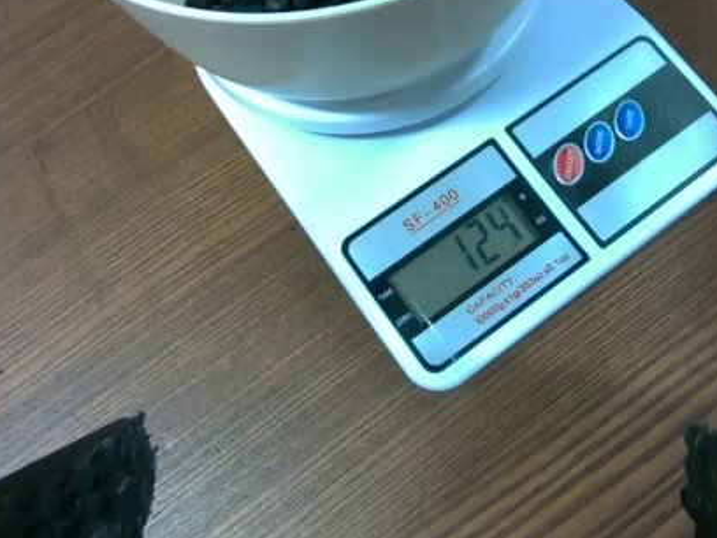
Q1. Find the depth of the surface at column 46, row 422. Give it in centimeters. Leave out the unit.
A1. 23

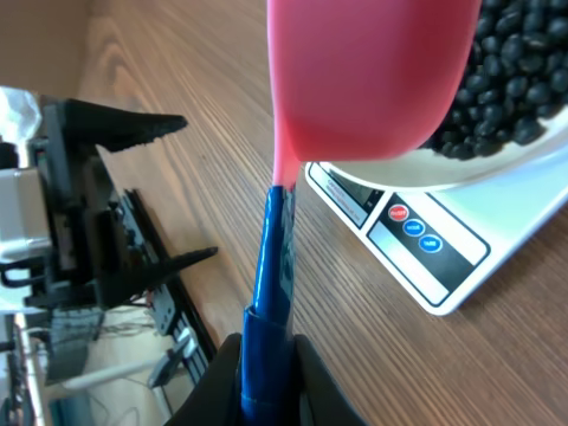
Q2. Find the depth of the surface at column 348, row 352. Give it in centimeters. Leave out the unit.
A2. 31

